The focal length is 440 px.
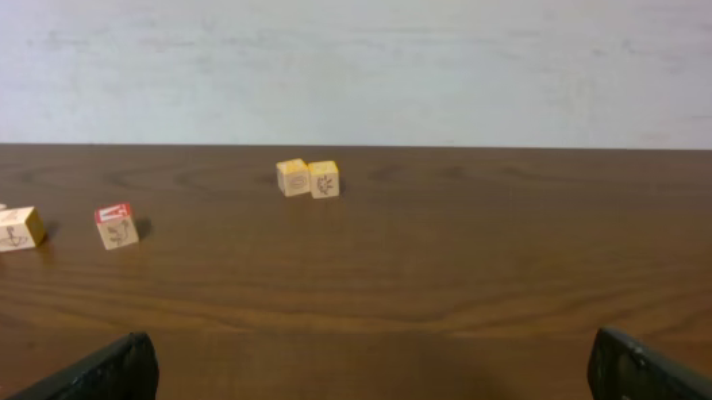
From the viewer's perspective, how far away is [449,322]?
32.3 cm

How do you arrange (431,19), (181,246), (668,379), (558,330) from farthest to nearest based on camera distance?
(431,19) → (181,246) → (558,330) → (668,379)

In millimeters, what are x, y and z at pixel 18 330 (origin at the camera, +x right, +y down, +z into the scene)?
(-249, 96, 323)

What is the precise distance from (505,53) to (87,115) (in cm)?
55.8

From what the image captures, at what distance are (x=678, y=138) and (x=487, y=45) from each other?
29.7cm

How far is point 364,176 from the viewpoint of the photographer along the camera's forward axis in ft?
1.720

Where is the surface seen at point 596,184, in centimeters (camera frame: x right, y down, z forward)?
(27.9, -1.8, 50.2)

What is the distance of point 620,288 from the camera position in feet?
1.156

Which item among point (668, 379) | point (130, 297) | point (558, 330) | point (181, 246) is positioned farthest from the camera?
point (181, 246)

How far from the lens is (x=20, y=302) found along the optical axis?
1.148ft

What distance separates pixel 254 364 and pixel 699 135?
62.6cm

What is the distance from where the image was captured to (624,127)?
57.0cm

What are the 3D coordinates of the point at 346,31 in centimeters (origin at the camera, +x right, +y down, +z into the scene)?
(-1.1, -20.1, 52.8)

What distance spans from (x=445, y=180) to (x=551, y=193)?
11.9 centimetres

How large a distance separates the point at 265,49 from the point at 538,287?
16.23 inches

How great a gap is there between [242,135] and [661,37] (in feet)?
1.764

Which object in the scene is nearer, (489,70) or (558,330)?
(558,330)

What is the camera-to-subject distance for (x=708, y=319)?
0.320 meters

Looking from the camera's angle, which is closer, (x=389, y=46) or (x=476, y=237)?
(x=476, y=237)

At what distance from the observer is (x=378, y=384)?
0.280 m

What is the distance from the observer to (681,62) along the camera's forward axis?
52.8cm

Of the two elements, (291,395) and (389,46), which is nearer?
(291,395)

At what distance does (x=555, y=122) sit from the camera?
1.870ft
